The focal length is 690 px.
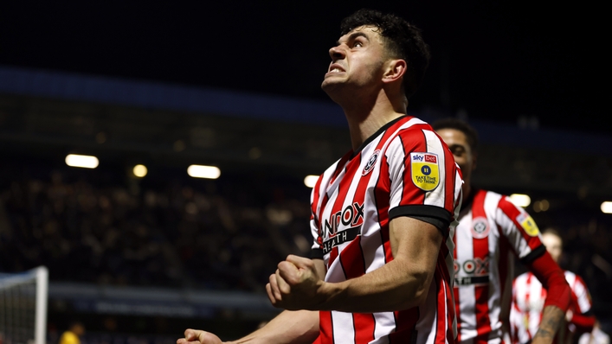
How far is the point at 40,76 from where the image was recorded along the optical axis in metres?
15.7

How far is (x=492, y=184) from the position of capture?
68.7ft

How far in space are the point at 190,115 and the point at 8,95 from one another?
4098 millimetres

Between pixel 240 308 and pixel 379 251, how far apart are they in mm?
15207

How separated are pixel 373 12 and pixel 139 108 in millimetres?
14149

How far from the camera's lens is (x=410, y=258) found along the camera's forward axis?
197 cm

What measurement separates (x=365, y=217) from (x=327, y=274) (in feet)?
1.09

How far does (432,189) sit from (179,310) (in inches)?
596

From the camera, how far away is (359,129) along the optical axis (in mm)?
2648

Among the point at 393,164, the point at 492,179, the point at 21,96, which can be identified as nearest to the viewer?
the point at 393,164

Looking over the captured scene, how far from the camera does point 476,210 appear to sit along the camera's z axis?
414cm

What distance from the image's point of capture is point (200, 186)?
70.5ft

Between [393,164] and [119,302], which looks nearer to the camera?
[393,164]

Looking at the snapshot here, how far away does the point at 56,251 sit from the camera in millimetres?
16812

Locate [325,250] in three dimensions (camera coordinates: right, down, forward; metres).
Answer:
(0.07, 0.30, 2.62)

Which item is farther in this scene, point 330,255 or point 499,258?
point 499,258

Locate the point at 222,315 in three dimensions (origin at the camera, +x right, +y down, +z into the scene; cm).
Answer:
(-206, 352, 1700)

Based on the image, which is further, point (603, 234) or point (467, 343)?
point (603, 234)

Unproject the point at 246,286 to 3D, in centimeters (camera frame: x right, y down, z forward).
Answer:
(-159, 305, 1838)

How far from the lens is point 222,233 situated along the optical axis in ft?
65.2

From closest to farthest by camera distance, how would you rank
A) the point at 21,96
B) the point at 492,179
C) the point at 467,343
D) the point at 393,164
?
the point at 393,164 < the point at 467,343 < the point at 21,96 < the point at 492,179

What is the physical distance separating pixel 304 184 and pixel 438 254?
810 inches

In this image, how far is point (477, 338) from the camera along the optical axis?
152 inches
